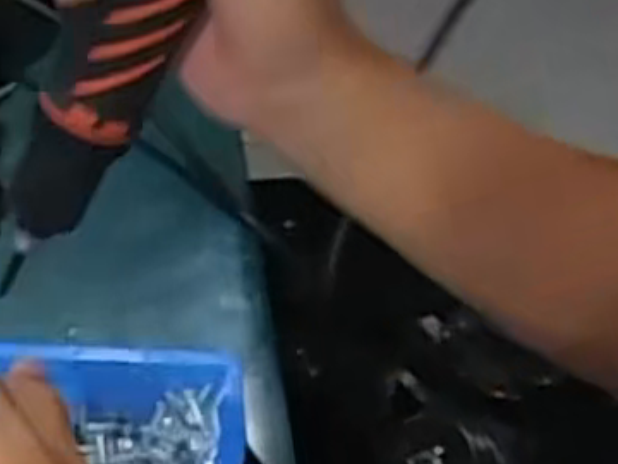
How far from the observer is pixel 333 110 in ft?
1.336

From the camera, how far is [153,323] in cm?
62.6

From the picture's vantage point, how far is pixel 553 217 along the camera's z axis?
0.475m

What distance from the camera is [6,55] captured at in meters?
0.731

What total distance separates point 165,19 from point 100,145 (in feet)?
0.186

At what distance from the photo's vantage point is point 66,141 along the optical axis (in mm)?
430

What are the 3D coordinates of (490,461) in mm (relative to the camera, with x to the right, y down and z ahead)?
(144, 184, 1002)

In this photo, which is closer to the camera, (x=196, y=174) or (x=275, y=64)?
(x=275, y=64)

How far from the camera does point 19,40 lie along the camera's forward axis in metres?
0.727

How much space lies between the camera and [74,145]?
1.414 feet

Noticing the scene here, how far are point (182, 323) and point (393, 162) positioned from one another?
23.5cm

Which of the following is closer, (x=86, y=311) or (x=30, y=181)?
(x=30, y=181)

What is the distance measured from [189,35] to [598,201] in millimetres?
180

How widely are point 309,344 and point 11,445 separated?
0.699 m

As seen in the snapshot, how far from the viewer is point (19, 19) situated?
715 mm

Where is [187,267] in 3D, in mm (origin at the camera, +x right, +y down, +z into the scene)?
(-66, 19, 641)

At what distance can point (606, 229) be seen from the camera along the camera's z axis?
0.490m

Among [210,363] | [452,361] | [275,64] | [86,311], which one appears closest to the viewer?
[275,64]

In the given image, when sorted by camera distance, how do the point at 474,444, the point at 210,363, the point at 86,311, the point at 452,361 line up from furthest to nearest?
1. the point at 452,361
2. the point at 474,444
3. the point at 86,311
4. the point at 210,363

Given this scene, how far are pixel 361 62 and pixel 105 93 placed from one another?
0.303 ft

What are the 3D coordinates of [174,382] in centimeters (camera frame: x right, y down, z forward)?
(-6.2, 6.8, 54.0)

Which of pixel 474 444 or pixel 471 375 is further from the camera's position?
pixel 471 375

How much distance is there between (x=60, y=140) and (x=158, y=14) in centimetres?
6.3
